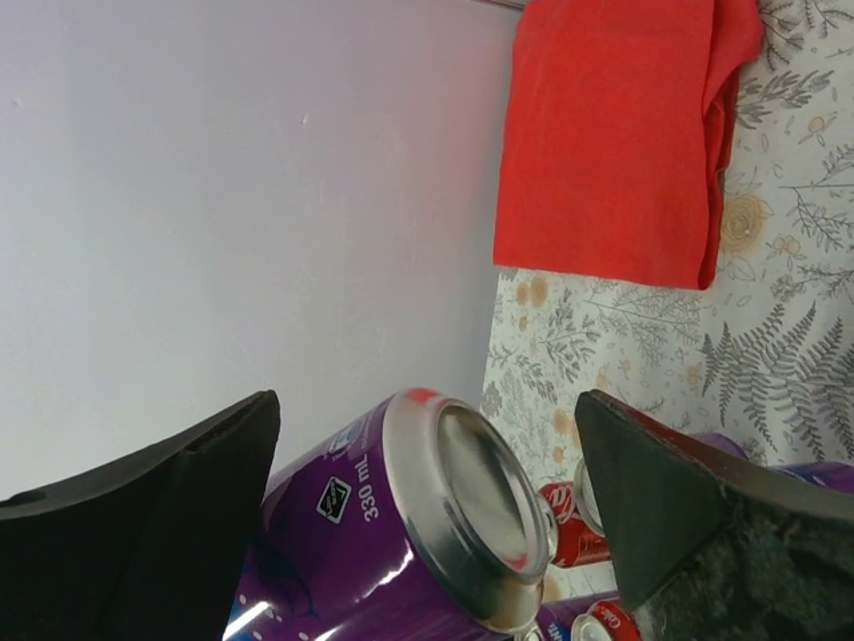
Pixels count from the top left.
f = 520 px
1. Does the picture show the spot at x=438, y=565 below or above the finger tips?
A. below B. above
A.
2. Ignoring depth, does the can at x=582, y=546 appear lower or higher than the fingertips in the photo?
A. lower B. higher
A.
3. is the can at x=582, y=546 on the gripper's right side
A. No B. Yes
B.
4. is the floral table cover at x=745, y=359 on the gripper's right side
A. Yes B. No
A.
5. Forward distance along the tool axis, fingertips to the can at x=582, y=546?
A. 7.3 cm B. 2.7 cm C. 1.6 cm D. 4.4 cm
D.
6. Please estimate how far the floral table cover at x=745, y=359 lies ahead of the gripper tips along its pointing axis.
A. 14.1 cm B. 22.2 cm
A.
